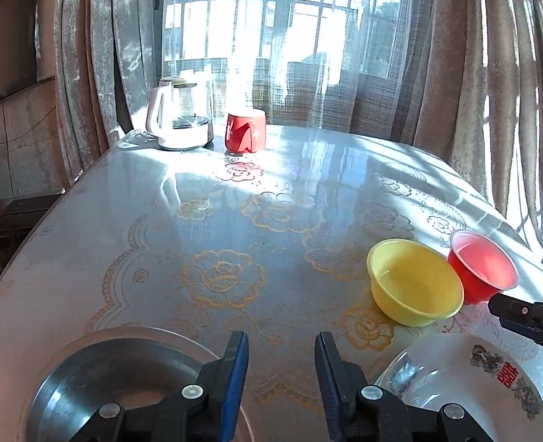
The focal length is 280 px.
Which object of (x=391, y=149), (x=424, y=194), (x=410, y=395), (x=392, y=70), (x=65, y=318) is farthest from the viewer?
(x=392, y=70)

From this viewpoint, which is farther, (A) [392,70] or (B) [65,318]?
(A) [392,70]

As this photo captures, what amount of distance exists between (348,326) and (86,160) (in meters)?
1.256

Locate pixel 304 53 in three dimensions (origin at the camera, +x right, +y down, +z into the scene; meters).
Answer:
(0.117, -0.651, 0.926)

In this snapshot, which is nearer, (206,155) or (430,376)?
(430,376)

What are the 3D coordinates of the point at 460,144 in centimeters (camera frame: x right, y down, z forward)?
(70.1, -32.0, 84.8)

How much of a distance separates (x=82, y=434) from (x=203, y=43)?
3.751 feet

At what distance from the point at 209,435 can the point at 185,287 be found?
23.3 centimetres

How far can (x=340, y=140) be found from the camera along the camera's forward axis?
29.07 inches

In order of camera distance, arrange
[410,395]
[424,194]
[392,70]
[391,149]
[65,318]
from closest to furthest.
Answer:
1. [410,395]
2. [65,318]
3. [424,194]
4. [391,149]
5. [392,70]

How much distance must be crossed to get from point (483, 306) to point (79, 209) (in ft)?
2.078

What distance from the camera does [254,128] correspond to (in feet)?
1.794

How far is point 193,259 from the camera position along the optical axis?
31.3 centimetres

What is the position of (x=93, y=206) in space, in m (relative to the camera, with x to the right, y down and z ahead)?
(-0.299, -0.037, 0.401)

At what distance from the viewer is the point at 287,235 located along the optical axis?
36.3 cm

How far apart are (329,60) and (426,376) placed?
1.065 m

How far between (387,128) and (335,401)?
1157 millimetres

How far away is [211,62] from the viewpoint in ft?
2.946

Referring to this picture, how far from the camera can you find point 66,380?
0.444ft

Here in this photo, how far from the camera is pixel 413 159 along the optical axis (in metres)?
0.709

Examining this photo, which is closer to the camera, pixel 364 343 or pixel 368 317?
pixel 364 343

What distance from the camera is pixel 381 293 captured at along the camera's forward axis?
9.68 inches

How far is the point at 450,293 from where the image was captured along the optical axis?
0.252 meters
